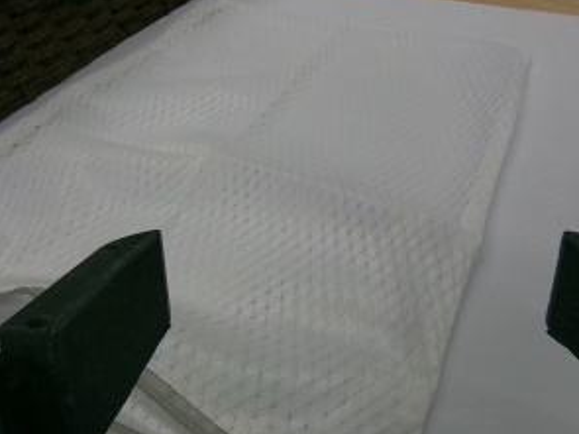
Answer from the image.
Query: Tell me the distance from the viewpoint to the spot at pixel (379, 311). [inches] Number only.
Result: 6.8
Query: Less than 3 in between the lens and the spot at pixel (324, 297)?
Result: No
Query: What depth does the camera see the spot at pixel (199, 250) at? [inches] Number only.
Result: 8.0
